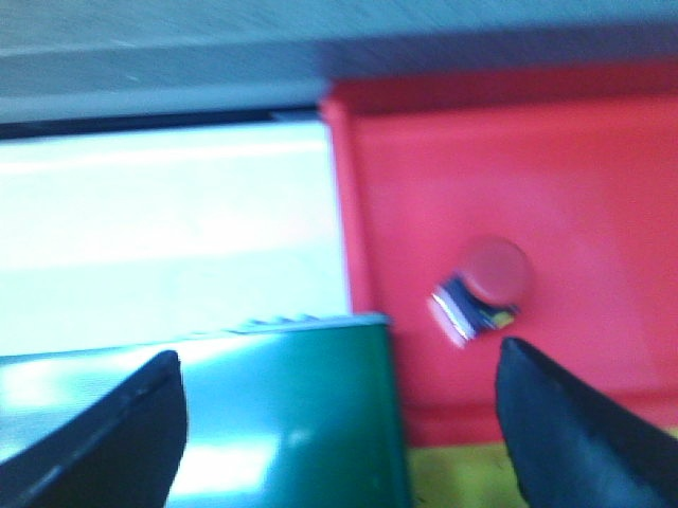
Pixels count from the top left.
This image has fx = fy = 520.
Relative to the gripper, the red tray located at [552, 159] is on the right.
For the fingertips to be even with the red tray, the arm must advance 29.0 centimeters.
